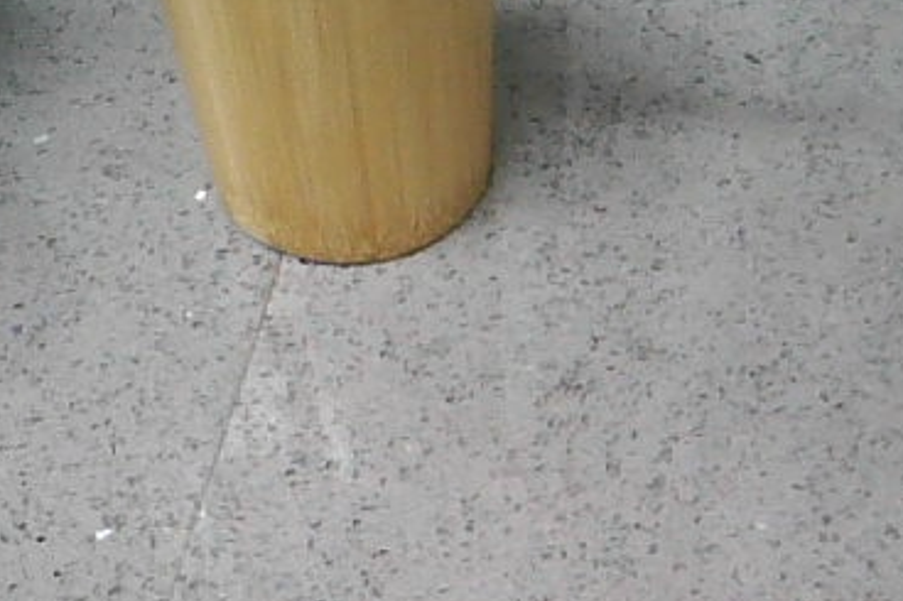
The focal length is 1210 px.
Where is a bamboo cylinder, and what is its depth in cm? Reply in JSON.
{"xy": [334, 33], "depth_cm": 26.7}
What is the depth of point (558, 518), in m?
0.292
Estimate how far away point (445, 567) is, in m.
0.285
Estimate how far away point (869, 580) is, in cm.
28.4
